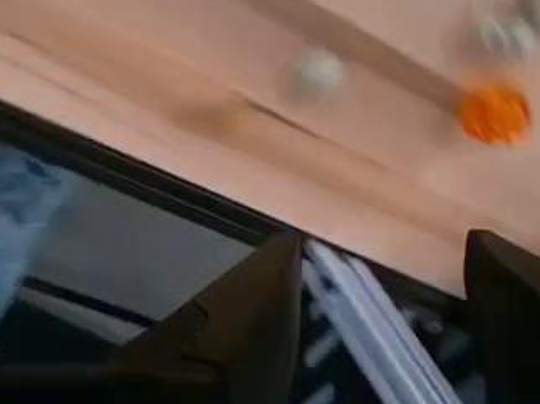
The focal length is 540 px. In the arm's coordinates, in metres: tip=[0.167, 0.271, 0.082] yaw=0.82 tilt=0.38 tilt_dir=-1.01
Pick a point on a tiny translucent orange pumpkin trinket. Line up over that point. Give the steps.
Tiny translucent orange pumpkin trinket: pixel (493, 108)
Going straight down, the gripper lands at: (400, 37)
Error right in the image: about 0.033 m
Error up in the image: about -0.021 m
Image right, in the arm's axes = (cos(yaw), sin(yaw)) = (cos(0.82), sin(0.82)) = (0.682, 0.731)
Image up, in the arm's axes = (-sin(yaw), cos(yaw)) = (-0.731, 0.682)
Move = error right * image right + error up * image up = 0.033 * (0.682, 0.731) + (-0.021) * (-0.731, 0.682) = (0.038, 0.010) m
Target = tip + move = (0.167, 0.271) + (0.038, 0.010) = (0.205, 0.281) m
Length of the move = sqrt(0.038^2 + 0.010^2) = 0.039 m
Already lined up (within 0.02 m)? 0.039 >= 0.02, so no
